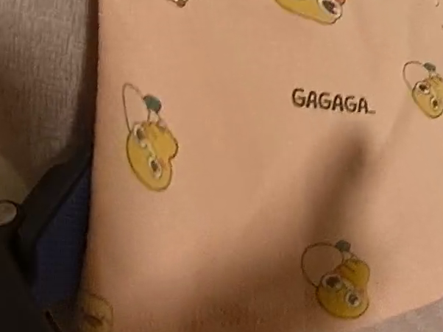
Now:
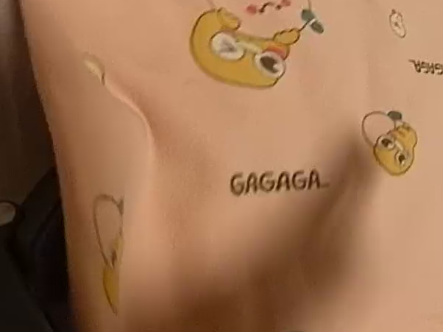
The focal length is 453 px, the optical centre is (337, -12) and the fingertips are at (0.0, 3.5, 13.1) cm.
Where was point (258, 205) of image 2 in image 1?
[316, 118]
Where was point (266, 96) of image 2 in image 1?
[327, 31]
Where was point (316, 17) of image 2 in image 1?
out of view
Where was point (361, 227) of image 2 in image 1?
[401, 156]
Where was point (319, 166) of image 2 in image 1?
[367, 96]
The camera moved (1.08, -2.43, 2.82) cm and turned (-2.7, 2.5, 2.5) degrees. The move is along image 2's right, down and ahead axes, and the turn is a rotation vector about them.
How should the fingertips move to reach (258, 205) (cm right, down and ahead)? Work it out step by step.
Match in image 1: (316, 118)
Lens distortion: too large to triangulate
Depth ≈ 11.2 cm
Right of the camera ≈ -2.2 cm
Down from the camera ≈ 5.9 cm
Offset = (right, down, depth) − fingertips = (-2.2, 5.9, 11.2) − (0.0, 3.5, 13.1) = (-2.2, 2.4, -1.9) cm
Is that point where the fingertips would close? no
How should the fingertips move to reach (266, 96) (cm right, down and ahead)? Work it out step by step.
Match in image 1: (327, 31)
Lens distortion: small
With the camera's turn undone = (327, 31) rotated by (2.7, -2.5, -2.5) degrees = (309, 10)
Parallax in y = 10 − 96 = -86 px
Pixels from centre = 10 − (-12) = 22 px
Depth = (focal length × move down − pixels from centre × move ahead) / parallax = (453 × (-2.43) − 22 × 2.82) / (-86) = (-1100.79 − 62.04) / (-86) = -1162.83 / (-86) = 13.5 cm
Right of the camera = (x − centre x) × depth / focal length = (266 − 337) × 13.5 / 453 = -2.1 cm
Down from the camera = (y − centre y) × depth / focal length = (96 − (-12)) × 13.5 / 453 = 3.2 cm
Offset = (right, down, depth) − fingertips = (-2.1, 3.2, 13.5) − (0.0, 3.5, 13.1) = (-2.1, -0.3, 0.4) cm
Is that point where the fingertips would close? maybe
